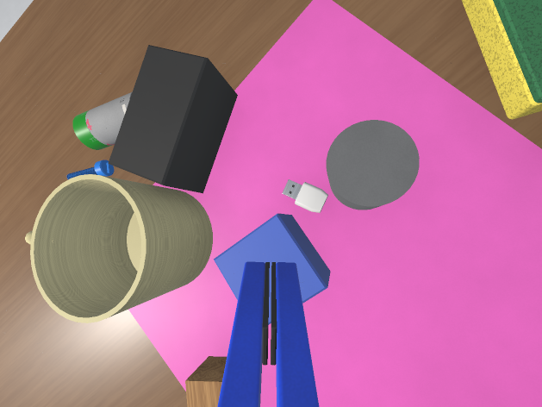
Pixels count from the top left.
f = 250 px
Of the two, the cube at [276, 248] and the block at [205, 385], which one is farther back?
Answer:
Looks like the block.
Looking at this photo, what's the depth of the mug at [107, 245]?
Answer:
The mug at [107, 245] sits about 21.2 cm away.
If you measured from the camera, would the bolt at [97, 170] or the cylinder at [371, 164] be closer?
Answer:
Going with the cylinder.
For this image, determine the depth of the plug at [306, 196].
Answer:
I'd estimate 18.9 cm.
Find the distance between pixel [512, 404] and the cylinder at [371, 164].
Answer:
That's roughly 17.3 cm.
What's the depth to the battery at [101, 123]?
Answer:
I'd estimate 21.3 cm.
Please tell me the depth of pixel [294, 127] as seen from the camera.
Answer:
20.2 cm, roughly.
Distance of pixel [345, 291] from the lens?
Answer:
18.5 cm from the camera.
